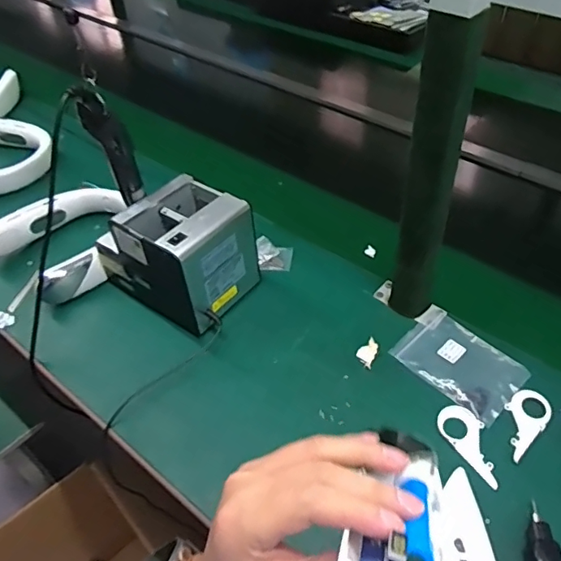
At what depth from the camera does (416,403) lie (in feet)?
1.934

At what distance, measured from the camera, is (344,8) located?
4.954ft

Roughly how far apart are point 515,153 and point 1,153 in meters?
1.326

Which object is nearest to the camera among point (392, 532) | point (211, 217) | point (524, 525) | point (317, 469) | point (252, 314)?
point (392, 532)

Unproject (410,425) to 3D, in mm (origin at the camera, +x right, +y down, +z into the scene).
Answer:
(152, 165, 570)

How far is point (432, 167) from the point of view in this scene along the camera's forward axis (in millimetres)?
515

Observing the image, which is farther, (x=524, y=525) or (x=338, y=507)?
(x=524, y=525)

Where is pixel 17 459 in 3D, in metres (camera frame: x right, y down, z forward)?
(-0.613, 0.421, 1.296)

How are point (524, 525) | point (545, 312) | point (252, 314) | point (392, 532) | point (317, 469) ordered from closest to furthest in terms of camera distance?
point (392, 532) → point (317, 469) → point (524, 525) → point (252, 314) → point (545, 312)

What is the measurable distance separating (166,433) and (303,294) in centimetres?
25.7

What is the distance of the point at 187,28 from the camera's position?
239.4 centimetres

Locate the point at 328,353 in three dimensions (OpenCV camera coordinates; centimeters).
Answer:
(6.6, 9.4, 65.0)

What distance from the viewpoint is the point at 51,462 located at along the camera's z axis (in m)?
1.320

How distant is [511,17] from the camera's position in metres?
1.238

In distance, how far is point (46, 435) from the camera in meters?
1.316

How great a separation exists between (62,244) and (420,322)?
0.592 meters

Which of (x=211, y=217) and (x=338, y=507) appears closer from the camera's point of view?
(x=338, y=507)

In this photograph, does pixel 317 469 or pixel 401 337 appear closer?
pixel 317 469

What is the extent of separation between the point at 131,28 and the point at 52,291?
2.082 meters

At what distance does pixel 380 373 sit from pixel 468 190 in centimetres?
85.1

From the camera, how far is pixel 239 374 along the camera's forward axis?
2.062ft

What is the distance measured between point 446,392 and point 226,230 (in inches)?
13.22

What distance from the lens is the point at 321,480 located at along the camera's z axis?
25.6cm
